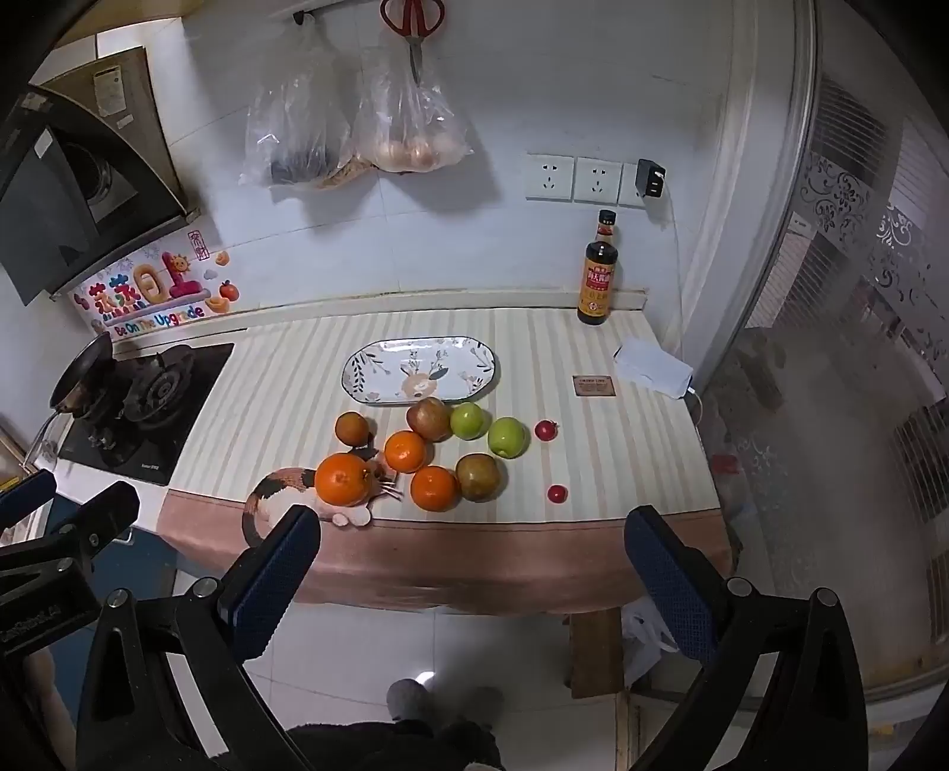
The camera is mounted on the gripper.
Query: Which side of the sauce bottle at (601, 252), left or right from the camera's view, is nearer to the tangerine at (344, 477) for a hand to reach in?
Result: Left.
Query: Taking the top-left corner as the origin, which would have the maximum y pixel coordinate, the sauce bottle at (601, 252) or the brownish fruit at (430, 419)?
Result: The brownish fruit.
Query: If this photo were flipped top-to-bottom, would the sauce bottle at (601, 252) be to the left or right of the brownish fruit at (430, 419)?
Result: Right.
